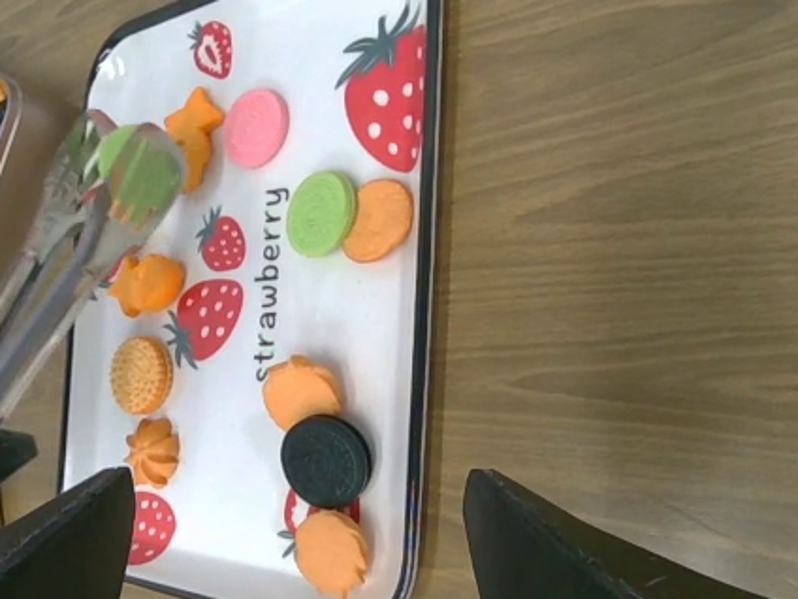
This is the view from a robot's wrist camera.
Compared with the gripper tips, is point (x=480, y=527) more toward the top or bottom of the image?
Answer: bottom
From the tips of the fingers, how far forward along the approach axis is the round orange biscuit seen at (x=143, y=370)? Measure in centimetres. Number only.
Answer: 20.1
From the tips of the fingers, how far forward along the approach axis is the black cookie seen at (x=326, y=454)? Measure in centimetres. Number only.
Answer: 11.0
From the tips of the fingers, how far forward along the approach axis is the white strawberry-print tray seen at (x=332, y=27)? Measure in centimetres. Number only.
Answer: 31.0
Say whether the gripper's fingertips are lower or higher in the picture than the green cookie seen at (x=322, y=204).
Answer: lower
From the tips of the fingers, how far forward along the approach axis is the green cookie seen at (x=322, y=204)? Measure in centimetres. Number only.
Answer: 22.1
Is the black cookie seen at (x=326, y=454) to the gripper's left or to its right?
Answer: right
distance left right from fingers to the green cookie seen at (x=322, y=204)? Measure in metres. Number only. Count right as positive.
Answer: 0.013
